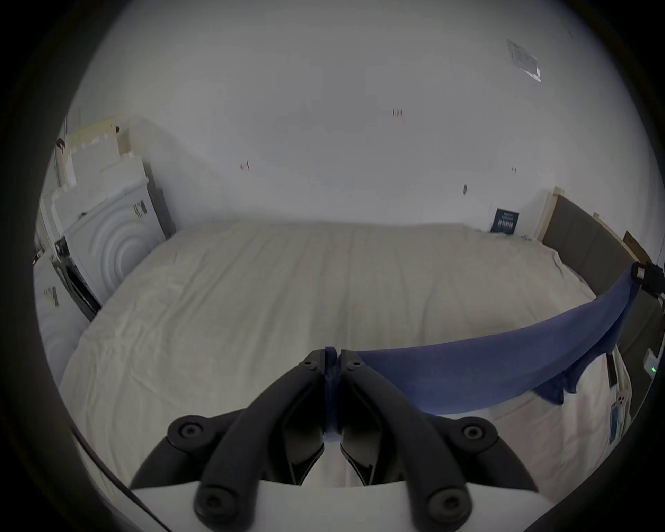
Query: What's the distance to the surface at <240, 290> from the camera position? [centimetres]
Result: 48.1
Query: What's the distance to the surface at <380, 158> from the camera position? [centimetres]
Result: 68.3
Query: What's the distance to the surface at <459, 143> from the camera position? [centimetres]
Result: 58.7
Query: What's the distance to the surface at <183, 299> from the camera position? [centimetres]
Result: 44.4
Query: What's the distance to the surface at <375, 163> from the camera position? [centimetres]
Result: 70.0
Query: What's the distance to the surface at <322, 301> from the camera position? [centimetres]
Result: 44.8
